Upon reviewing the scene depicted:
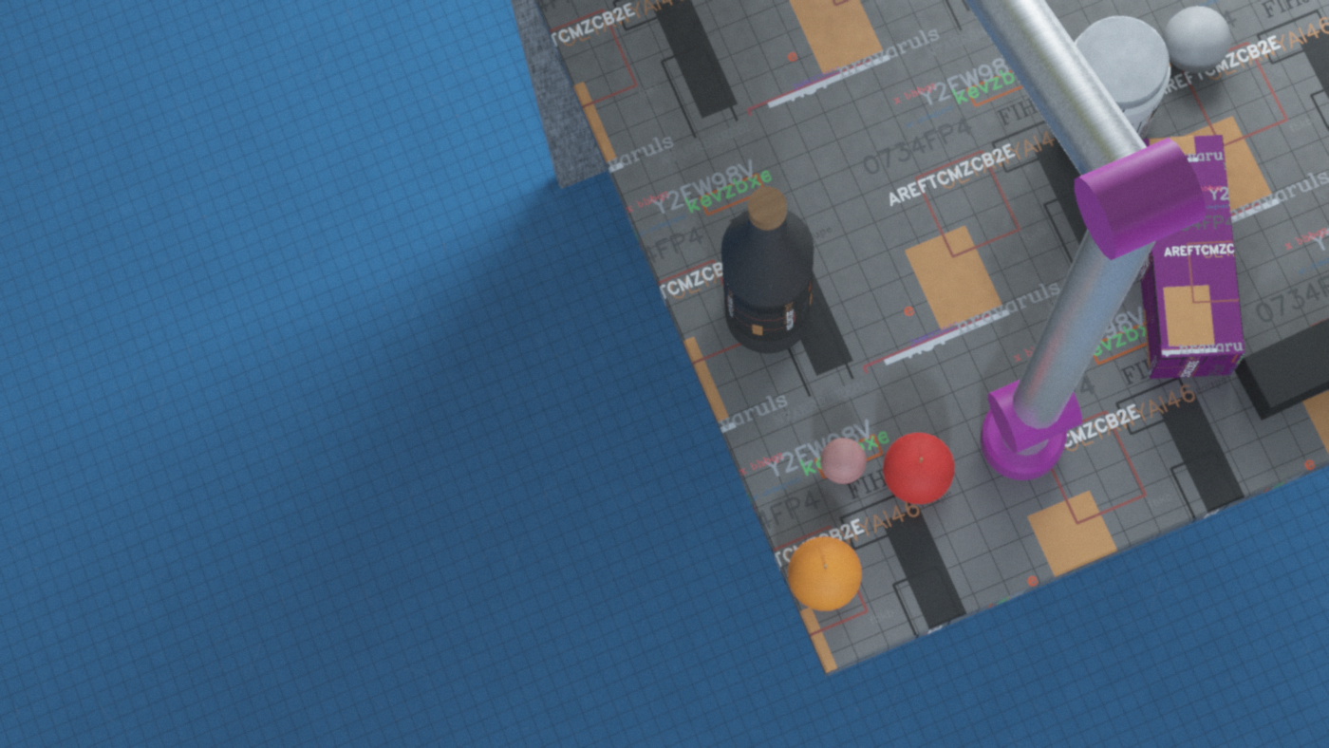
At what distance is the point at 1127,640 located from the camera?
286.3 cm

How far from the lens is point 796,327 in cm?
216.9

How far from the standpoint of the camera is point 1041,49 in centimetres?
157.4

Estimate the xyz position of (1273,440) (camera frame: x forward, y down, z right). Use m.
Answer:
(2.181, 0.058, 0.530)

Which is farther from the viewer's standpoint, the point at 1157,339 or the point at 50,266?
the point at 50,266

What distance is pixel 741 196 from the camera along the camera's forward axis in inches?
88.90

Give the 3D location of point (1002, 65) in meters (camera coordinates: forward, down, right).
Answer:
(2.279, -0.281, 0.308)

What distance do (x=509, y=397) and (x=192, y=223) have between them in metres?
0.447

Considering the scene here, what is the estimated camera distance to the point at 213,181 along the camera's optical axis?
305.0 cm

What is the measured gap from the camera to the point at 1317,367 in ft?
7.055

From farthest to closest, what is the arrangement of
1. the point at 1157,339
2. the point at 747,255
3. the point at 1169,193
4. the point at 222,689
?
the point at 222,689 → the point at 1157,339 → the point at 747,255 → the point at 1169,193

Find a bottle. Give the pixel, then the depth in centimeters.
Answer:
(767, 274), 202.1 centimeters

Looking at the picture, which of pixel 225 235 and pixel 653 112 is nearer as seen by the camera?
pixel 653 112

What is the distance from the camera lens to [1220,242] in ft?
7.065

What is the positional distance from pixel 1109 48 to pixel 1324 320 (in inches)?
11.81

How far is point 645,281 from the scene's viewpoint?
117.93 inches

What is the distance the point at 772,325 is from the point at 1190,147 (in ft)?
1.310

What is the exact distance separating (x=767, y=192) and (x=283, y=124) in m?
1.260
